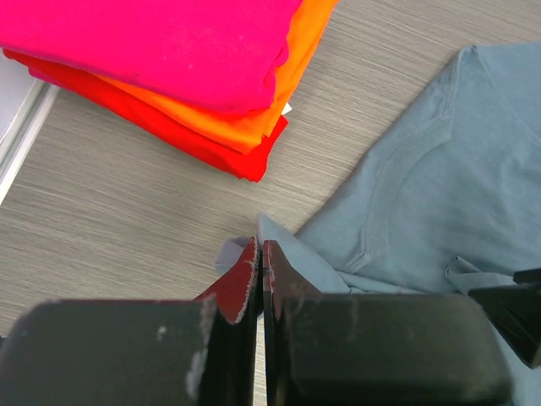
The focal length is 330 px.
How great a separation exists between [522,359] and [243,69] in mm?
321

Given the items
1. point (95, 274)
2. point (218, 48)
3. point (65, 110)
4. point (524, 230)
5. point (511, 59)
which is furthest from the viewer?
point (511, 59)

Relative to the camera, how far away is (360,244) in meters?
0.37

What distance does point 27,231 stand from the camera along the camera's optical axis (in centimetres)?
32.3

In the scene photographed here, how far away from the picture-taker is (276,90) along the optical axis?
0.946 feet

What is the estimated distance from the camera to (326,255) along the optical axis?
0.36 metres

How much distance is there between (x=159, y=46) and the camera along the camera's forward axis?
0.24 meters

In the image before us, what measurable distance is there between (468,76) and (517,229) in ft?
0.68

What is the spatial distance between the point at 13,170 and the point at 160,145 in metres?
0.15

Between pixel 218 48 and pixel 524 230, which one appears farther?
pixel 524 230

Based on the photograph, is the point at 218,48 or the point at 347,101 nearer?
the point at 218,48

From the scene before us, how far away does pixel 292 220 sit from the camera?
363 mm

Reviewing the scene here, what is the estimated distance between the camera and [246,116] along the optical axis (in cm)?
27.7

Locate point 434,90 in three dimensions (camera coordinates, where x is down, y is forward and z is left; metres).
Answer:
(-0.146, 0.421, -0.208)

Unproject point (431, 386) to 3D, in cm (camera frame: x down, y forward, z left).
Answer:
(1.6, 2.9, -1.4)

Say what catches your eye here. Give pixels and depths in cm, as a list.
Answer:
- blue-grey t-shirt [457, 186]: 40.0 cm
- orange-red t-shirt [228, 128]: 27.2 cm
- magenta pink t-shirt [151, 35]: 23.7 cm

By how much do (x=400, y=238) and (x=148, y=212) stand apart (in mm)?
278

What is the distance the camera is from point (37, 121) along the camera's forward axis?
34.5 cm
